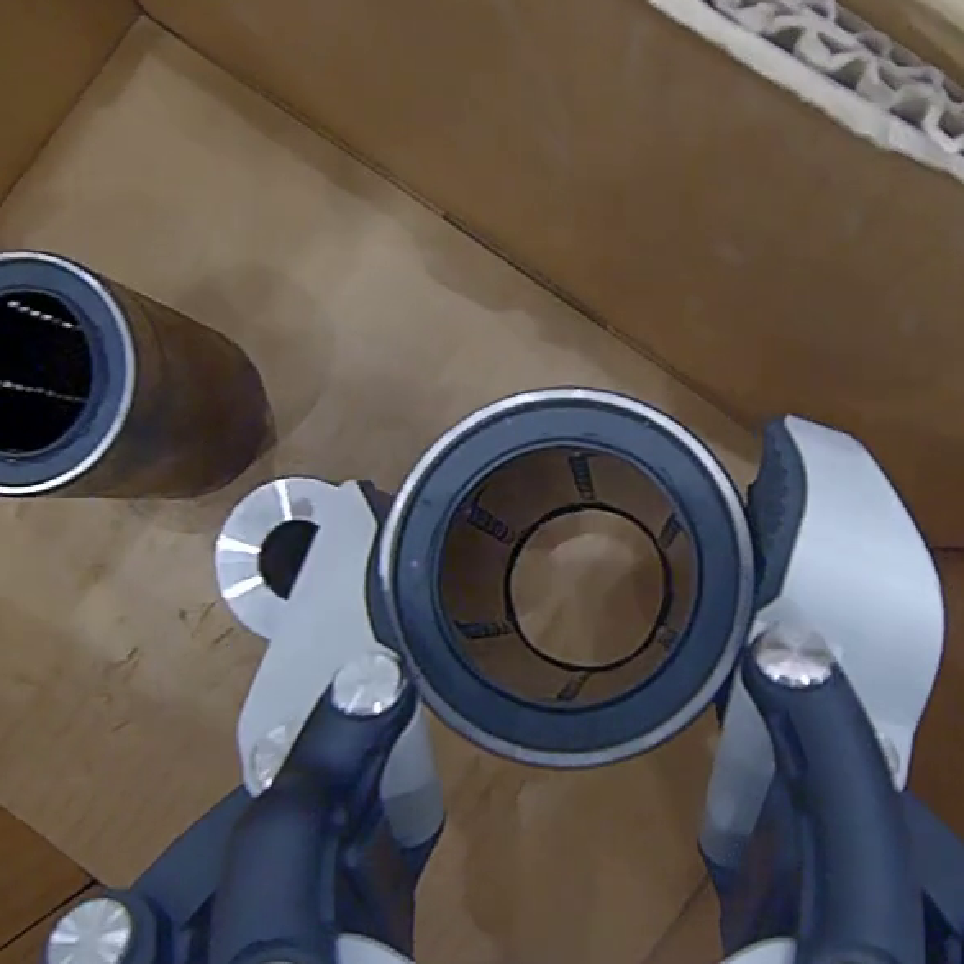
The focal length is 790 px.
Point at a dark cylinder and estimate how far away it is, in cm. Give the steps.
Location: (40, 376)
Edge pixels: (83, 495), (87, 269)
Size in pixels = √((87 − 83)² + (495 − 269)²) = 226 px
Physical size ≈ 4.7 cm
Distance = focal length × physical size ÷ size in pixels = 790 × 4.7 ÷ 226 = 16.4 cm
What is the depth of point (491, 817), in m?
0.219
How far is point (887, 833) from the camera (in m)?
0.070
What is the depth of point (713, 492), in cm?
9.9
